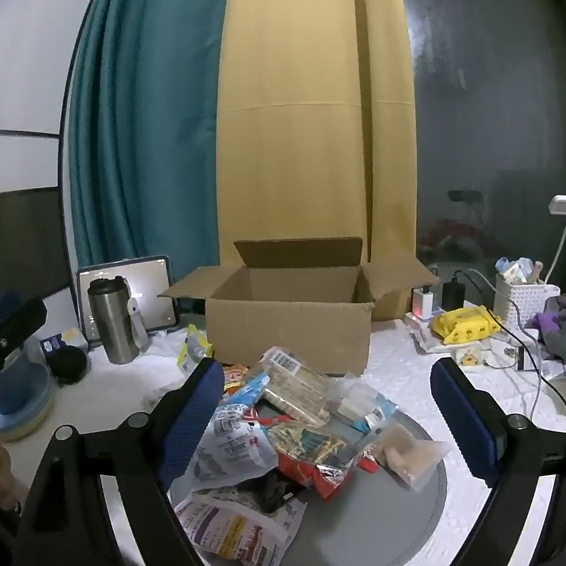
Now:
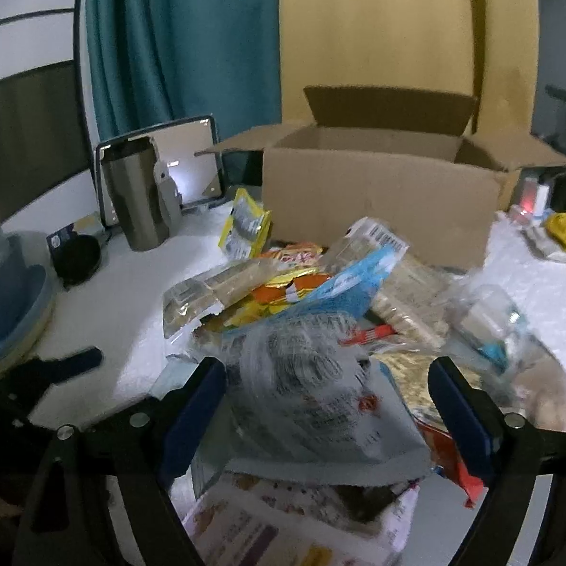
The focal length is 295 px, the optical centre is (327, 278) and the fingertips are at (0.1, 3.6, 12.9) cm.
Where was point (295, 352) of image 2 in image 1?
[221, 418]
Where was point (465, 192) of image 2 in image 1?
[343, 322]
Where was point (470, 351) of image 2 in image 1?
[346, 427]
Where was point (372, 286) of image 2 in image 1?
[257, 391]
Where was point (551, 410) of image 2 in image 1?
[397, 456]
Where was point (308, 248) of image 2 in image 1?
[237, 369]
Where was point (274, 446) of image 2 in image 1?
[217, 468]
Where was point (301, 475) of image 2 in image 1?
[231, 482]
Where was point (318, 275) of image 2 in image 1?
[238, 386]
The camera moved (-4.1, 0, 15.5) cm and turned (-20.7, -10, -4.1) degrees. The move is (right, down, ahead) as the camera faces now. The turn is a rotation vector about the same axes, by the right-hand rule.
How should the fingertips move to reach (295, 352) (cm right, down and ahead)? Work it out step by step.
In image 1: (221, 418)
Lens distortion: too large to triangulate
Depth ≈ 10.5 cm
Right of the camera = (x − centre x) × depth / focal length = (295 − 327) × 10.5 / 295 = -1.1 cm
Down from the camera = (y − centre y) × depth / focal length = (352 − 278) × 10.5 / 295 = 2.6 cm
Offset = (right, down, depth) − fingertips = (-1.1, 2.6, 10.5) − (0.1, 3.6, 12.9) = (-1.2, -1.0, -2.4) cm
If I closed now, would that point be between the fingertips? maybe
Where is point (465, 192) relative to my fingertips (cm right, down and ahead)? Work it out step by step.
In image 1: (343, 322)
Lens distortion: too large to triangulate
Depth ≈ 27.1 cm
Right of the camera ≈ 14.2 cm
Down from the camera ≈ -8.9 cm
Offset = (right, down, depth) − fingertips = (14.2, -8.9, 27.1) − (0.1, 3.6, 12.9) = (14.1, -12.5, 14.2) cm
If I closed now, would that point be between the fingertips? no
